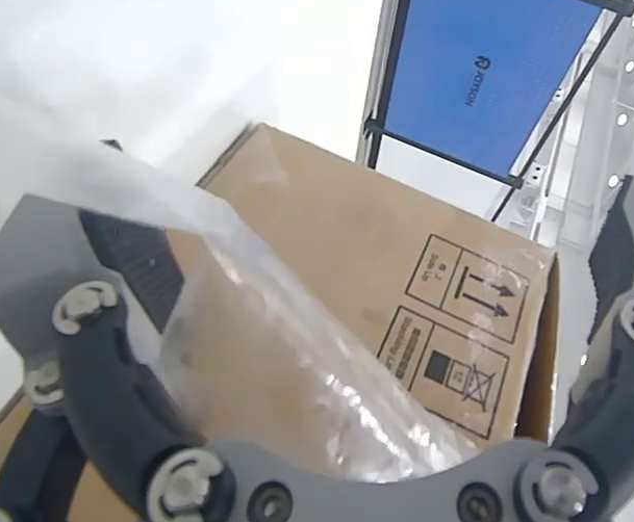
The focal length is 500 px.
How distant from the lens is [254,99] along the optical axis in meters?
0.24

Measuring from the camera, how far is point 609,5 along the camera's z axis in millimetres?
1984

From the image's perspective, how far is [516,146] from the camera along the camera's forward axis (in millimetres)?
2981

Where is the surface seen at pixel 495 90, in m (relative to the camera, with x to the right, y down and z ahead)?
(1.040, -0.982, 2.709)

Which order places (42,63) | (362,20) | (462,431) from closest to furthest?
(42,63) < (462,431) < (362,20)

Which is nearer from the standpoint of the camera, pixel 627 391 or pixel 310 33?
pixel 627 391

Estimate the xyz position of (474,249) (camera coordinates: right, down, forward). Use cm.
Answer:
(7.2, -0.5, 22.5)

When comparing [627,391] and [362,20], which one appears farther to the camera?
[362,20]

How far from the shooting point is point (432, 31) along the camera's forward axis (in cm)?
255.3

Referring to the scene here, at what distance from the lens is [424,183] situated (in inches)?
148.85

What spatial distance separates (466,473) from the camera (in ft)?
0.22

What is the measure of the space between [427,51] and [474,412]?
9.335 feet

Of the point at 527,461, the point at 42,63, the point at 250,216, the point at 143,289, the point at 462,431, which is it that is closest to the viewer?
the point at 527,461

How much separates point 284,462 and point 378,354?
13.4cm

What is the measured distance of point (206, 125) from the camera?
21.4 centimetres

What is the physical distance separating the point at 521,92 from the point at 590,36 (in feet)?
1.67

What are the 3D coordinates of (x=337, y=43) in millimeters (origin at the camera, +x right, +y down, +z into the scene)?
(13, -144, 313)

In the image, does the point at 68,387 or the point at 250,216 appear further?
the point at 250,216

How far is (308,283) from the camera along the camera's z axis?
21.4cm

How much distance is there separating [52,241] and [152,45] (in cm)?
9.4

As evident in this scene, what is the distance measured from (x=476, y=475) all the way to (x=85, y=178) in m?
0.08

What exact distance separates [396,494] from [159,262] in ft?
0.22

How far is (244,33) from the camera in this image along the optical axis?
20.3 centimetres
